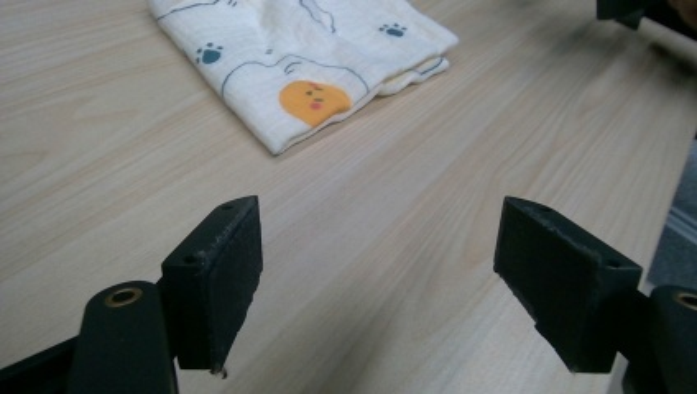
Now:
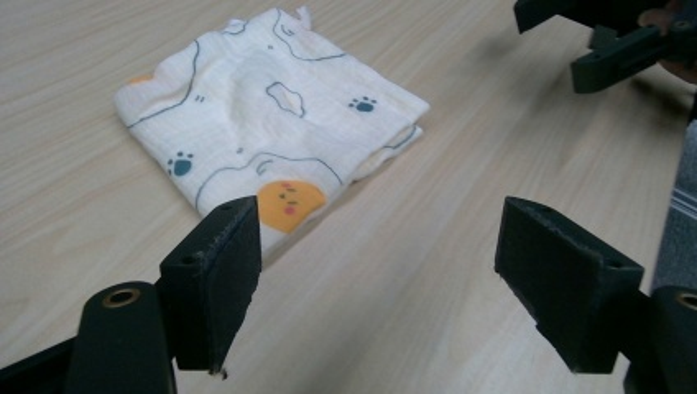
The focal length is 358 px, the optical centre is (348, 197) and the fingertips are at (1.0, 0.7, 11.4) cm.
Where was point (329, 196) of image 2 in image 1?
[355, 101]
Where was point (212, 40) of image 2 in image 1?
out of view
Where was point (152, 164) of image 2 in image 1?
[179, 57]
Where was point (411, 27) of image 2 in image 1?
out of view
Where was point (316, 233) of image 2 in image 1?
[338, 135]
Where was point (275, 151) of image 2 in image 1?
[304, 55]
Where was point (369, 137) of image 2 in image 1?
[397, 57]
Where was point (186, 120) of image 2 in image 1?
[218, 18]
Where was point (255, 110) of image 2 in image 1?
[288, 18]
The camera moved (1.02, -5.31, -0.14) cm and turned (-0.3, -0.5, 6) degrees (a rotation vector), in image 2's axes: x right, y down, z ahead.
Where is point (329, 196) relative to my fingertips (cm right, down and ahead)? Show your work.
In image 1: (355, 101)
Lens distortion: small
With the camera's turn undone = (355, 101) rotated by (0.3, 0.5, -6) degrees = (348, 99)
Disparity in y = 99 − 196 = -97 px
Pixels from centre = 99 − 197 = -98 px
Depth = (focal length × move down − pixels from centre × move ahead) / disparity = (358 × (-5.31) − (-98) × (-0.14)) / (-97) = (-1900.98 − 13.72) / (-97) = -1914.7 / (-97) = 19.7 cm
Right of the camera = (x − centre x) × depth / focal length = (329 − 348) × 19.7 / 358 = -1.0 cm
Down from the camera = (y − centre y) × depth / focal length = (196 − 197) × 19.7 / 358 = -0.1 cm
Offset = (right, down, depth) − fingertips = (-1.0, -0.1, 19.7) − (1.0, 0.7, 11.4) = (-2.0, -0.8, 8.3) cm
If I closed now, would that point be between the fingertips? no
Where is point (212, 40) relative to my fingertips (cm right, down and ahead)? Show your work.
In image 1: out of view, so can't triangulate
Depth by eye ≈ 24.1 cm
Right of the camera = (x − centre x) × depth / focal length = (212 − 348) × 24.1 / 358 = -9.2 cm
Down from the camera = (y − centre y) × depth / focal length = (40 − 197) × 24.1 / 358 = -10.6 cm
Offset = (right, down, depth) − fingertips = (-9.2, -10.6, 24.1) − (1.0, 0.7, 11.4) = (-10.2, -11.3, 12.7) cm
If I closed now, would that point be between the fingertips? no
